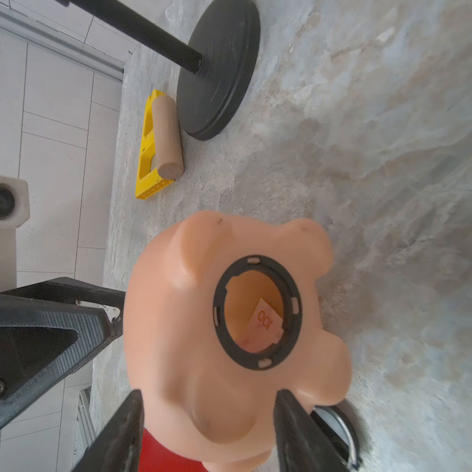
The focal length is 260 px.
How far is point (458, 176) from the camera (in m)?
0.11
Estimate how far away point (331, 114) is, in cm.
16.1
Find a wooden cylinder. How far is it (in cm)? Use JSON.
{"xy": [169, 158], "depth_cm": 29.6}
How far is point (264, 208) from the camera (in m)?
0.20
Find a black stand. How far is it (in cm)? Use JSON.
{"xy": [216, 61], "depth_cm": 23.9}
